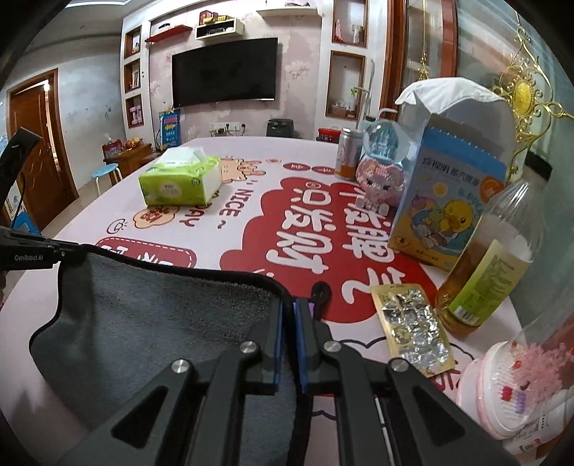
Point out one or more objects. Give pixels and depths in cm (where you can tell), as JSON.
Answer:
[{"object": "snow globe", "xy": [384, 143], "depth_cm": 37.9}, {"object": "pill blister", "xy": [413, 330], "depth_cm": 18.2}, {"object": "blue duck box", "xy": [441, 212], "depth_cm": 22.1}, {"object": "juice bottle", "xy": [481, 272]}, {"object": "pink brush", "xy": [502, 387]}]

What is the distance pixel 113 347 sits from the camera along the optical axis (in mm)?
132

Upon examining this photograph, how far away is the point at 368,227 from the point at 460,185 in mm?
162

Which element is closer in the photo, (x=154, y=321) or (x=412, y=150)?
(x=154, y=321)

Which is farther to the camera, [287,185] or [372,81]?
[372,81]

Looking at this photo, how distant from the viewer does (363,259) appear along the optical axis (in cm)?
27.2

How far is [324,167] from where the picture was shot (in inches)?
20.57

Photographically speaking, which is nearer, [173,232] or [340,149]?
[173,232]

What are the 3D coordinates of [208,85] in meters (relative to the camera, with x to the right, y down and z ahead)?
(-0.763, -1.543, 1.589)

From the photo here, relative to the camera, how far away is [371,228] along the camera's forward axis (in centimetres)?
32.7

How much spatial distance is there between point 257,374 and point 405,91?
2.180ft

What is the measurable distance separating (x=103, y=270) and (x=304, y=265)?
0.784 ft

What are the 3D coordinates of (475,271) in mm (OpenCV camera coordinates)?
(171, 23, 146)

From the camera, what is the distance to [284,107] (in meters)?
1.727

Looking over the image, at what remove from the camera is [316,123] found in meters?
1.709

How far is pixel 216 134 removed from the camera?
6.384 feet

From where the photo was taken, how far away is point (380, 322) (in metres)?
0.201

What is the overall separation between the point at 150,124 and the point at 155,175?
2.400 m
